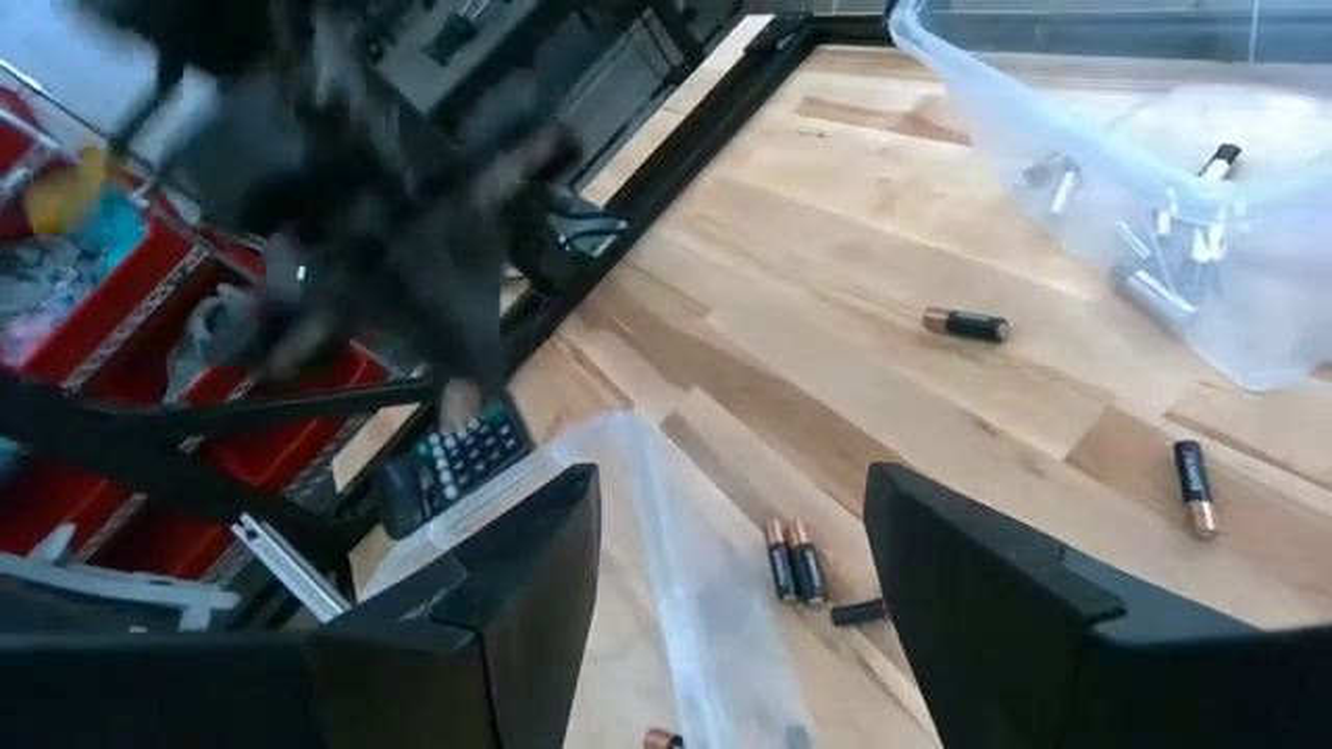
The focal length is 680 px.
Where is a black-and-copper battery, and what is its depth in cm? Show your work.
Location: (1195, 487)
Edge pixels: (1184, 442), (1208, 537)
Span in the image = sqrt((1208 - 1184)^2 + (537 - 442)^2) = 98 px
Actual span: about 4.1 cm
Distance = focal length * actual span / span in the image = 680 * 4.1 / 98 = 28.4 cm
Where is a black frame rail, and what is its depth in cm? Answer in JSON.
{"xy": [113, 440], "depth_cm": 53.0}
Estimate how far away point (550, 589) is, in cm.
7.4
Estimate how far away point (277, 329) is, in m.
0.295
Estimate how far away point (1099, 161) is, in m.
0.269
